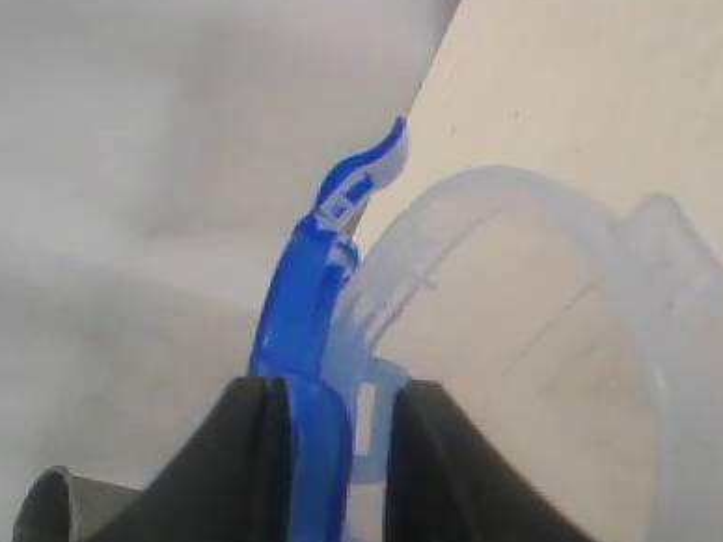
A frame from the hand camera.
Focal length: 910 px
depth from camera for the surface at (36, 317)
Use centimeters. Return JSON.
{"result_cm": 47}

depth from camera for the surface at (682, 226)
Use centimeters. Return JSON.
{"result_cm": 32}

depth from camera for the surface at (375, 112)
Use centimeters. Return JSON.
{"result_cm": 50}

